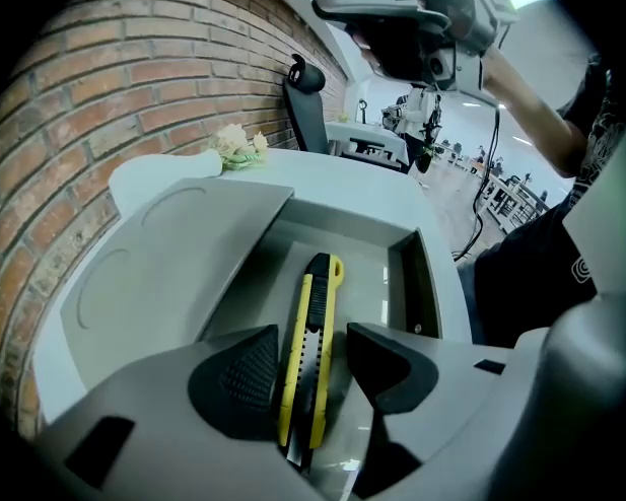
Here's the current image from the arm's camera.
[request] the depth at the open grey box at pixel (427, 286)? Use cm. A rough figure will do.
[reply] Approx. 11 cm
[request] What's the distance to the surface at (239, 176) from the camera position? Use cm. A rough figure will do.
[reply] Approx. 28 cm
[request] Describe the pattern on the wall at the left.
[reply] The wall has rows of reddish-brown and tan bricks separated by pale mortar lines.
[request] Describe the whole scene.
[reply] A gripper with black fingertips is positioned around a yellow and black utility knife lying in an open grey box on a white table. Pale flowers lie near a brick wall behind the box, and a person stands at the right beside a handheld device. A large, bright room with more tables and equipment stretches into the background.
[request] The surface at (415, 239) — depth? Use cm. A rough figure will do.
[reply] Approx. 14 cm
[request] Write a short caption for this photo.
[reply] Gripper reaching for a yellow utility knife
